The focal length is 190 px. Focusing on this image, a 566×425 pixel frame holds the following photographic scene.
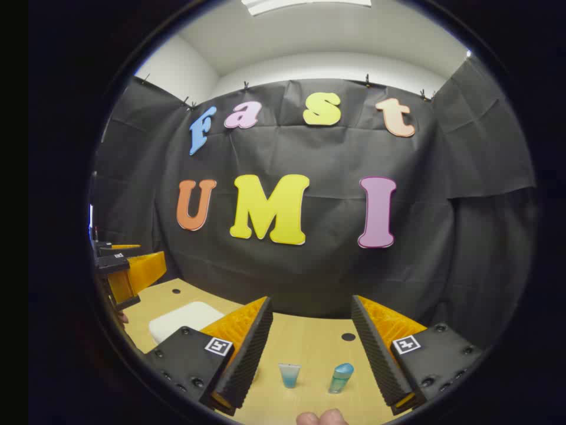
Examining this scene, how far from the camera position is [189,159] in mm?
1103

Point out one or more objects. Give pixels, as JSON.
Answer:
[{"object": "tube", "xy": [289, 375]}, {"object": "bottle", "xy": [341, 378]}]

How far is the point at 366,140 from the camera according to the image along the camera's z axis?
2.596 ft

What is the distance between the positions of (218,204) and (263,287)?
529 millimetres

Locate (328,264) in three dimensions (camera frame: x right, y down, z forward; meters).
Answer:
(0.191, 0.251, 0.784)

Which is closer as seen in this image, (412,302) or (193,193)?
(412,302)

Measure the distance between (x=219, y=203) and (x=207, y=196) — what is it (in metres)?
0.103

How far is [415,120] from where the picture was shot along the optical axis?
0.738 metres

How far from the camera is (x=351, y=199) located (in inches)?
30.76

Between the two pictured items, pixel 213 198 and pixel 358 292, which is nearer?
pixel 358 292

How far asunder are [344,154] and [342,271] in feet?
1.949

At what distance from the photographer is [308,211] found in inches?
32.63

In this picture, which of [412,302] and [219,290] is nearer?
[412,302]

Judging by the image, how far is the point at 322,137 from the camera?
849mm

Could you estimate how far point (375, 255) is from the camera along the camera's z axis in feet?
2.424

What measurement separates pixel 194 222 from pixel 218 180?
0.986ft

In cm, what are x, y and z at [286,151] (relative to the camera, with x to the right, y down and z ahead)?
(0.9, -32.9, 88.8)

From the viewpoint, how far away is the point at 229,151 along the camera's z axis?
1.002m
